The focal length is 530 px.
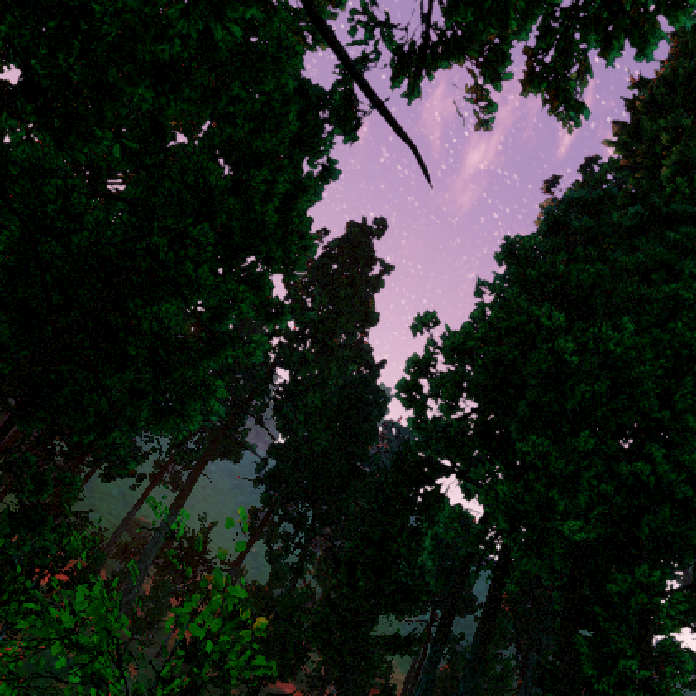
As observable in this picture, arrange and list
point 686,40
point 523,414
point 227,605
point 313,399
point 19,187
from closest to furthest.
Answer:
point 227,605 < point 19,187 < point 523,414 < point 313,399 < point 686,40

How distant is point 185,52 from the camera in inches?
522

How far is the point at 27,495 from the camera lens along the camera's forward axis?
67.1 ft

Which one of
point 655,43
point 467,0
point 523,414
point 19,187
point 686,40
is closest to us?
point 655,43

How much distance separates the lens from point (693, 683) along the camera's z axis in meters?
48.1

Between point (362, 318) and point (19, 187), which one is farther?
point (362, 318)

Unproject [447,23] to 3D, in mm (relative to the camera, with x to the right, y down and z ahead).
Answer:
(1933, -6148, 10364)

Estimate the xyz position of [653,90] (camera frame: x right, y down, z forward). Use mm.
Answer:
(24373, -20337, 41764)

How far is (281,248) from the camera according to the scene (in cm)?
1543

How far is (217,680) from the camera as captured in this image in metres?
24.5

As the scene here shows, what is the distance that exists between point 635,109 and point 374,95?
45.5 metres

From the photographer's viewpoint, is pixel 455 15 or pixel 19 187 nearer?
pixel 455 15

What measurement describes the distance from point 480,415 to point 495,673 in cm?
3441

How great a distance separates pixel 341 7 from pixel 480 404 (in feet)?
56.4

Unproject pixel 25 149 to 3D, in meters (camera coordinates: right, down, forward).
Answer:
(-5.16, -3.16, 9.06)

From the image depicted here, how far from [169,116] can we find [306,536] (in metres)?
34.0

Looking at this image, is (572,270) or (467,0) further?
(572,270)

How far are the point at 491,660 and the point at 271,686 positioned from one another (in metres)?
23.3

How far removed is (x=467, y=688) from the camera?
17355 mm

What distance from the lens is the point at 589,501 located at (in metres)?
18.5

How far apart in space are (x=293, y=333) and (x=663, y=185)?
98.4 feet

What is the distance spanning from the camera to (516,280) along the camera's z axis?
2523 cm

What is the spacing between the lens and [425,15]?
12966mm
